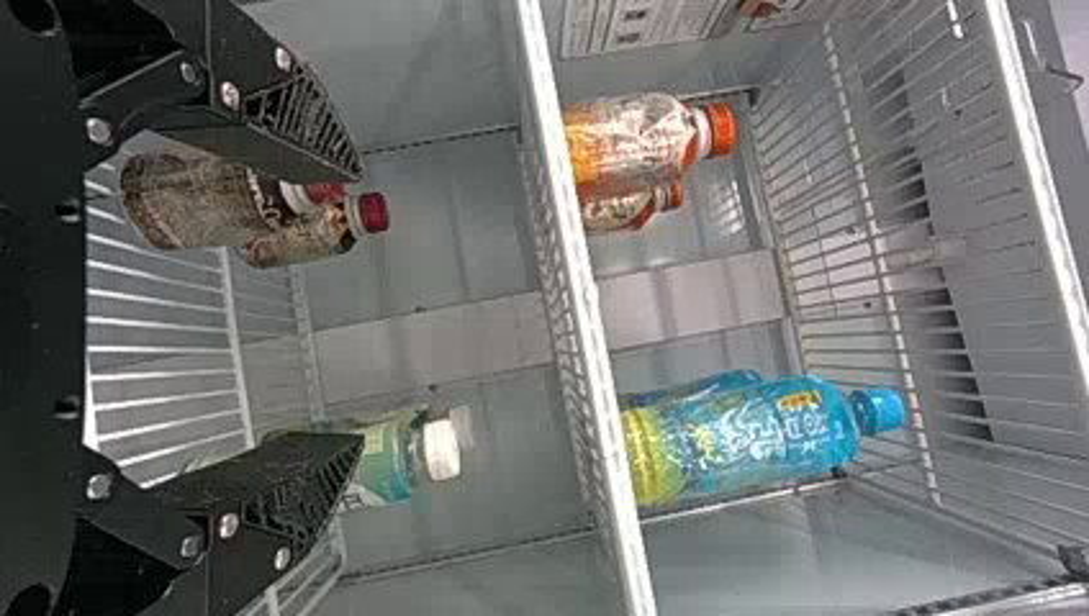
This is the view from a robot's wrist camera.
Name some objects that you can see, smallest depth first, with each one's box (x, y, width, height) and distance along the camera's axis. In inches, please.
- dark bottle with red cap: [121, 154, 226, 95], 13.8 in
- blue plastic bottle: [622, 377, 285, 129], 14.0 in
- green bottle with white cap: [324, 408, 143, 100], 14.7 in
- orange-capped bottle: [565, 92, 172, 111], 14.8 in
- dark bottle with red cap: [247, 193, 143, 77], 19.4 in
- blue plastic bottle: [616, 370, 147, 41], 19.5 in
- orange-capped bottle: [580, 182, 103, 54], 20.3 in

